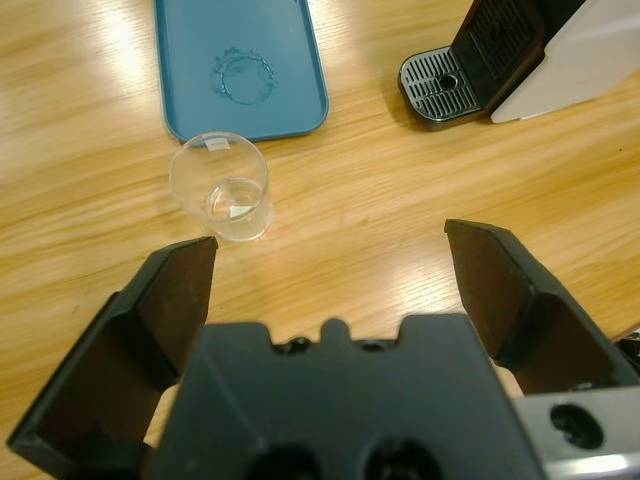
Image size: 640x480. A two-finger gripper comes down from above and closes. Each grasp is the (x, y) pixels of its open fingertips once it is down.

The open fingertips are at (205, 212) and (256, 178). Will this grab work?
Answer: No

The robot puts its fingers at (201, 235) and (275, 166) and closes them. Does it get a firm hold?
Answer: Yes

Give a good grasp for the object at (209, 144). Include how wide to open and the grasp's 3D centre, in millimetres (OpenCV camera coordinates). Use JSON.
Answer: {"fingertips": [[175, 210], [273, 164]], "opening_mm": 90, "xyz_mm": [-86, -62, 252]}

